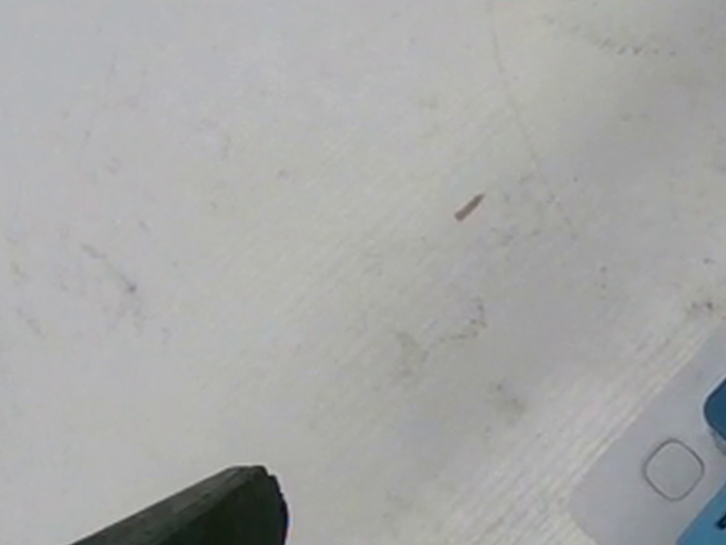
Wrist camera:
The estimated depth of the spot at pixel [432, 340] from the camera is 367 millimeters.
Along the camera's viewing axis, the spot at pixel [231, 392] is 388 millimeters out.
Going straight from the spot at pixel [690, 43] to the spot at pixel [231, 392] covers 198 millimeters.
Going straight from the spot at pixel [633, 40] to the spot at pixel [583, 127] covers 35 millimeters.
